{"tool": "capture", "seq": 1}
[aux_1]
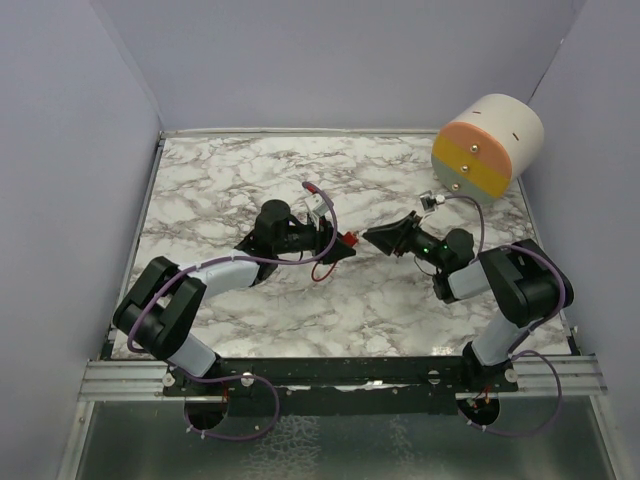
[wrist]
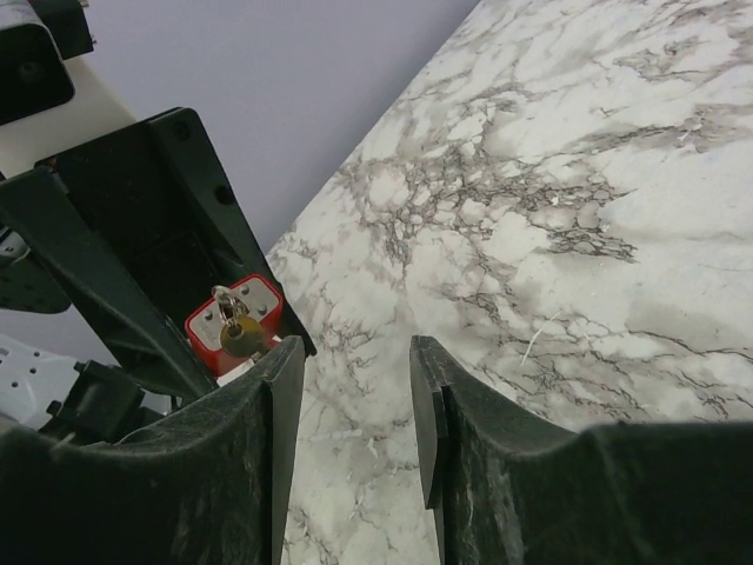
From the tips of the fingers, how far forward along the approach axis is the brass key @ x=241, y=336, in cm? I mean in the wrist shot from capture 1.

The axial distance from the jaws to the brass key @ x=241, y=336 is 0.6 cm.

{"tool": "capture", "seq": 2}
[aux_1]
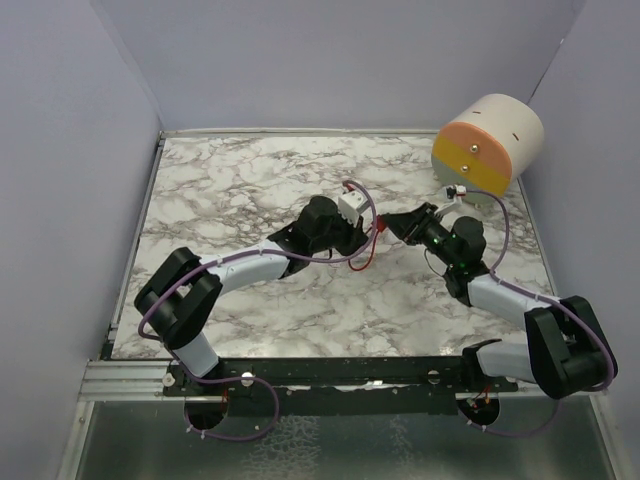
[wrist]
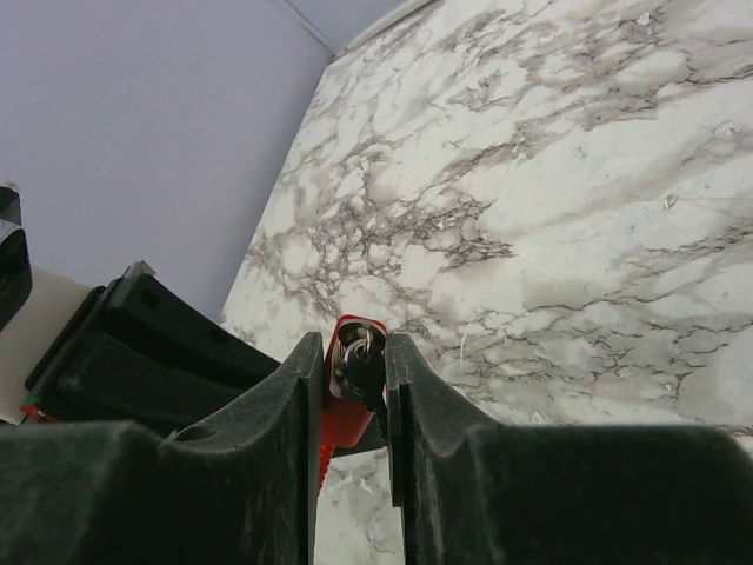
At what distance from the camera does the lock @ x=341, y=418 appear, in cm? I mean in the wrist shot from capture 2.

The lock @ x=341, y=418 appears at a camera distance of 15.2 cm.

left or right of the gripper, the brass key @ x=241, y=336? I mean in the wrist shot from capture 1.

The side of the gripper that the brass key @ x=241, y=336 is on is the left.

